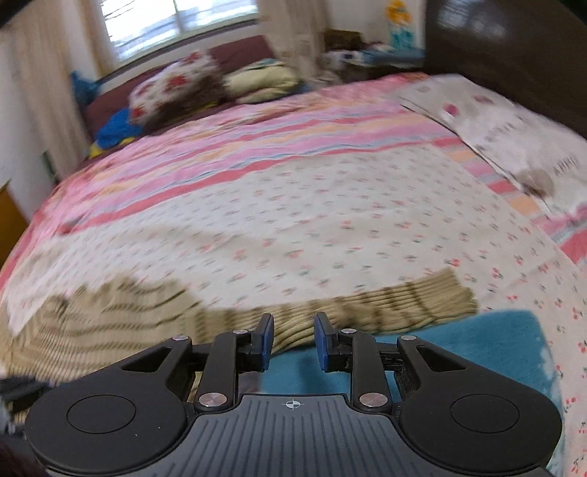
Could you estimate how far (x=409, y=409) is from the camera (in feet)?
0.165

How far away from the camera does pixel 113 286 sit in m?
0.329

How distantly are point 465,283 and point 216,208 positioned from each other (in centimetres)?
38.3

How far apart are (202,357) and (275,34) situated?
79.22 inches

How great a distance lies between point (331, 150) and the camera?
519 millimetres

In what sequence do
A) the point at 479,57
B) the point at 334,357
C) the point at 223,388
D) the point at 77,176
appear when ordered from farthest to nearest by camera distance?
1. the point at 77,176
2. the point at 479,57
3. the point at 334,357
4. the point at 223,388

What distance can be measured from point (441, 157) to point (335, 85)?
1373 mm

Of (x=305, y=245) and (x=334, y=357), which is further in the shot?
(x=305, y=245)

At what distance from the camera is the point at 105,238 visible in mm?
464

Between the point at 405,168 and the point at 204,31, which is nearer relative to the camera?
the point at 405,168

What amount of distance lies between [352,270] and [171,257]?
0.260 m

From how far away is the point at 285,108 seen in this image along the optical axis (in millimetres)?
755

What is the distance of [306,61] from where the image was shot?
150.1 cm

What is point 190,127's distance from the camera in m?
0.896

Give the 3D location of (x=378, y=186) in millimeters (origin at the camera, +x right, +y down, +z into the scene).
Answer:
(134, -109, 415)

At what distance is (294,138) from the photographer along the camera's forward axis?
585 millimetres

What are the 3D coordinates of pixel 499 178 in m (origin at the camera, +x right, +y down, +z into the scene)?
(0.377, -0.140, 0.385)

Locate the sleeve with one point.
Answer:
[385, 305]
